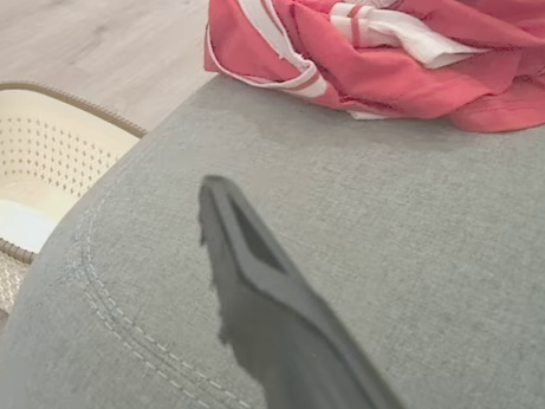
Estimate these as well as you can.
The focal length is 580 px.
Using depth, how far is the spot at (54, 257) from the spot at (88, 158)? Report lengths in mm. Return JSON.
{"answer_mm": 445}
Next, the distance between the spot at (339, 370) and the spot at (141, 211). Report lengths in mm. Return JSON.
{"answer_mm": 223}
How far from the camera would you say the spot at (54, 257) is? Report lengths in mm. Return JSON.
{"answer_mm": 273}
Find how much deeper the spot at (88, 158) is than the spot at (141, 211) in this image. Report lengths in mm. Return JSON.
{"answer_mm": 410}
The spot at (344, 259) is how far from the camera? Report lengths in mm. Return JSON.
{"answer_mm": 267}
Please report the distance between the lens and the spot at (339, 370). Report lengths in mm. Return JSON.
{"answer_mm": 72}
